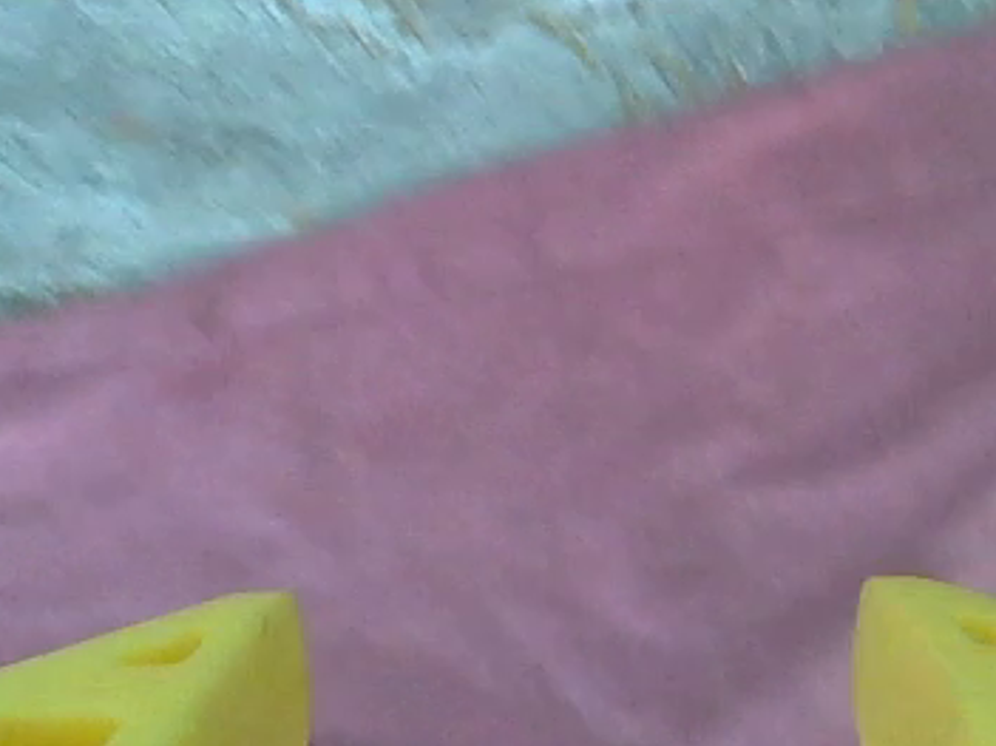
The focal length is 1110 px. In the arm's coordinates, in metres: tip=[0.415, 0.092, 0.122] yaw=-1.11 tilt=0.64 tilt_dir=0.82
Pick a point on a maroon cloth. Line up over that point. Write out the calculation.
Maroon cloth: pixel (580, 429)
Going straight down, the gripper lands at: (731, 508)
Offset right in the image ≈ -0.028 m
Offset up in the image ≈ 0.014 m
Image right, in the arm's axes = (cos(yaw), sin(yaw)) = (cos(-1.11), sin(-1.11)) = (0.445, -0.896)
Image up, in the arm's axes = (-sin(yaw), cos(yaw)) = (0.896, 0.445)
Move = offset right * image right + offset up * image up = -0.028 * (0.445, -0.896) + 0.014 * (0.896, 0.445) = (0.000, 0.031) m
Goal = tip + move = (0.415, 0.092) + (0.000, 0.031) = (0.415, 0.123) m
Distance to move = sqrt(0.000^2 + 0.031^2) = 0.031 m
Lined up before the move (within 0.02 m)? 0.031 >= 0.02, so no
